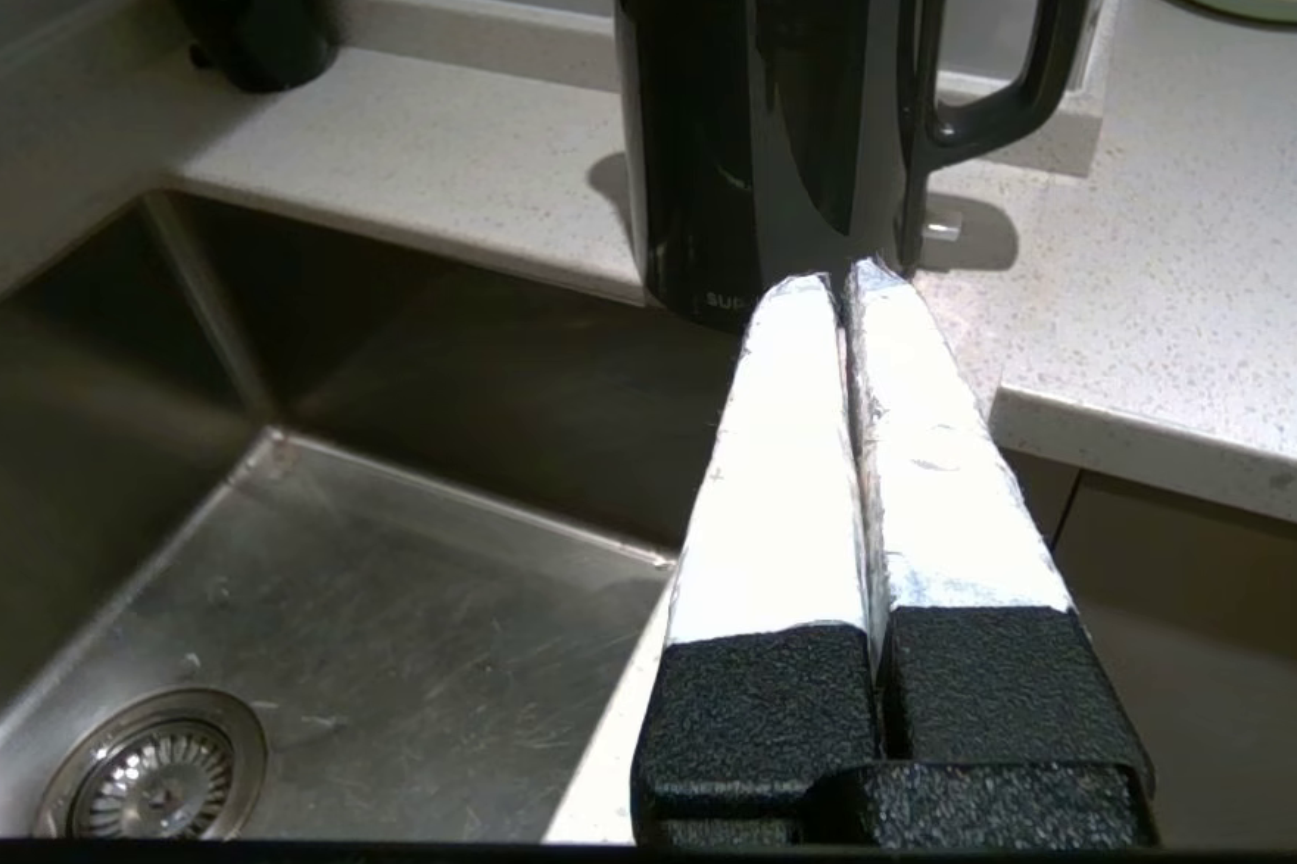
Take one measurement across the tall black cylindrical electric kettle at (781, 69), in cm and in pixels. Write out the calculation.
Real size ≈ 18.2 cm
Edge pixels: (622, 69), (1071, 69)
Size in the image = 1071 - 622 = 449 px
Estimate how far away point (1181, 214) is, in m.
0.516
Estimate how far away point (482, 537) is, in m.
0.631
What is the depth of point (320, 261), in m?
0.555
